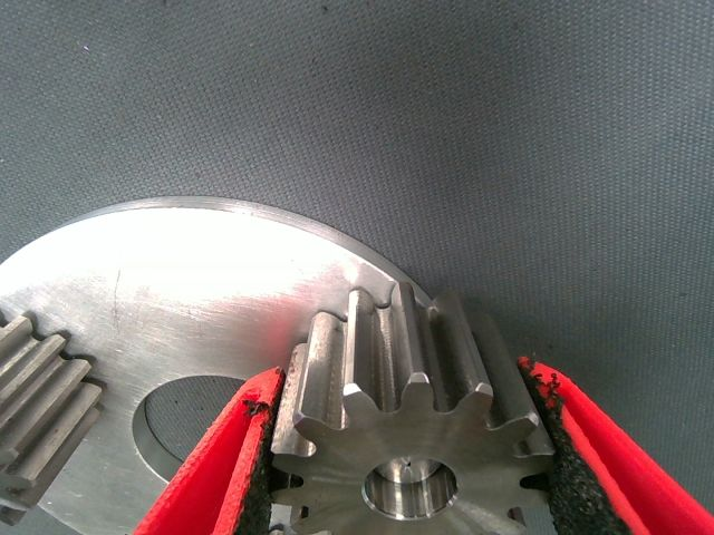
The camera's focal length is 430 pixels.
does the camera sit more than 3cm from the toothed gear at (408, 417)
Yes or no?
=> yes
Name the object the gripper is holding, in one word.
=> gear
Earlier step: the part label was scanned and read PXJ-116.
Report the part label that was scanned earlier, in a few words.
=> PXJ-116
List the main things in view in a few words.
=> two gears, round silver plate, red gripper fingers, grey surface
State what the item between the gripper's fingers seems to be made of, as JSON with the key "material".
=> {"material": "metal"}
